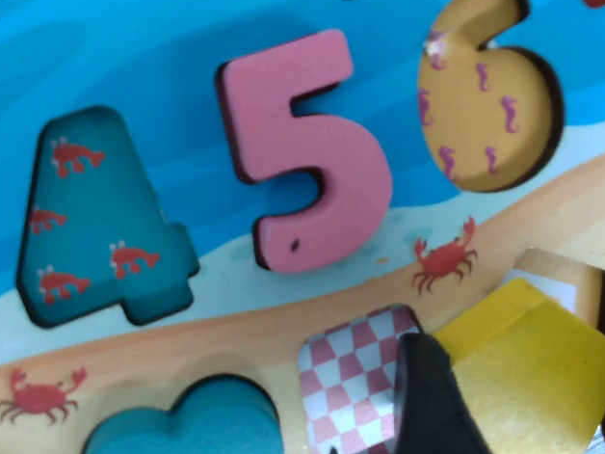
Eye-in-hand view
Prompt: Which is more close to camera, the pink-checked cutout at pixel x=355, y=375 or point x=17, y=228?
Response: point x=17, y=228

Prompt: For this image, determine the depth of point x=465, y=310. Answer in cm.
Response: 12.5

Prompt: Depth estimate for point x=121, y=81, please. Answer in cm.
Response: 10.3

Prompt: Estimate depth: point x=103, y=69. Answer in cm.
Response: 10.2

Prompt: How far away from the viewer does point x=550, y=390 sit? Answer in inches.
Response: 4.8

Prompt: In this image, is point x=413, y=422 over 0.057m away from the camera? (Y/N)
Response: Y

